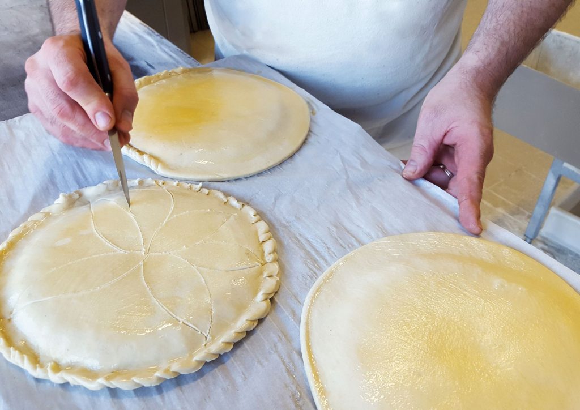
Prompt: Quick one: depth of the unbaked pie dough at [215, 124]?
[A] 476 millimetres [B] 1318 millimetres [C] 2193 millimetres [D] 792 millimetres
Response: D

